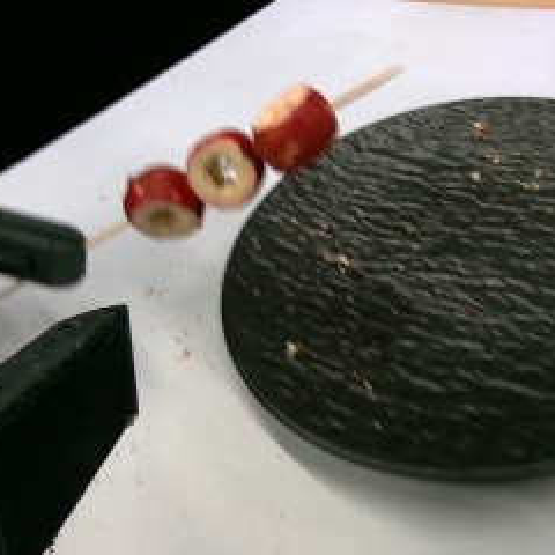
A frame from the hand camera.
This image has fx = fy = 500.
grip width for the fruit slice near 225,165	0.03 meters.
